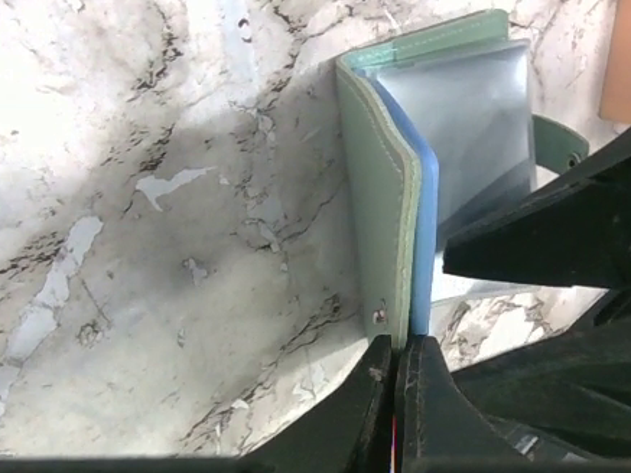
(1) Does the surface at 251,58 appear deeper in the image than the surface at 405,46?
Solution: no
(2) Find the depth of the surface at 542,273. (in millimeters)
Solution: 208 mm
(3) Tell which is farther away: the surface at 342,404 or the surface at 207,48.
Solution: the surface at 207,48
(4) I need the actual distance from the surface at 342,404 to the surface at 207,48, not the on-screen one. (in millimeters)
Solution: 98 mm
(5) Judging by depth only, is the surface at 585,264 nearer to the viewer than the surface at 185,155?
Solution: no
